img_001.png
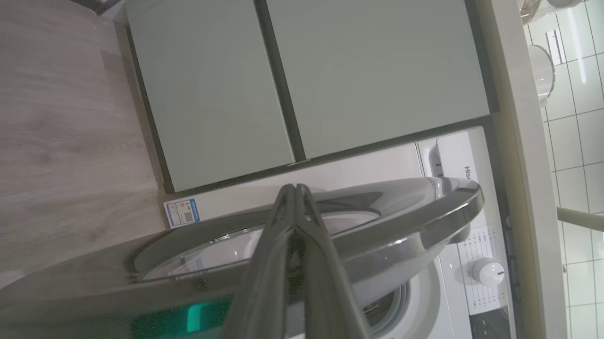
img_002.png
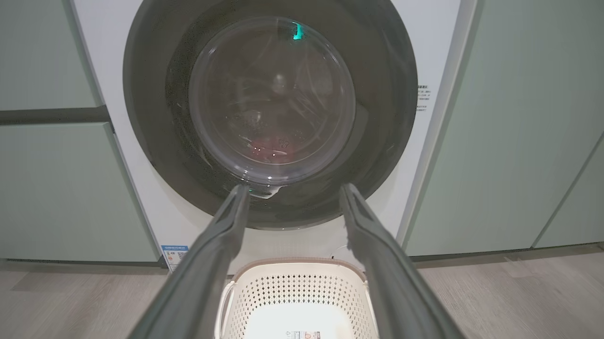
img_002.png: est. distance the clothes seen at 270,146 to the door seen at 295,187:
10 cm.
